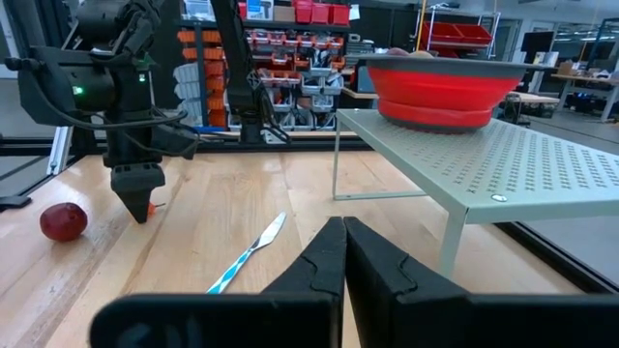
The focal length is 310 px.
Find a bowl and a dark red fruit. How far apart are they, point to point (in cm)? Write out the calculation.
Bowl: at (439, 93), depth ≈ 33.0 cm
Dark red fruit: at (63, 221), depth ≈ 37.5 cm
Offset across the image ≈ 46.2 cm
Depth offset = 37.5 − 33.0 = 4.5 cm
Straight-line distance = √(offset across the image² + depth offset²) = √(46.2² + 4.5²) = 46.4 cm
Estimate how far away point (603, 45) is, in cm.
467.8
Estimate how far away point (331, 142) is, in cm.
79.8
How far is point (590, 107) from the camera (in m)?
5.000
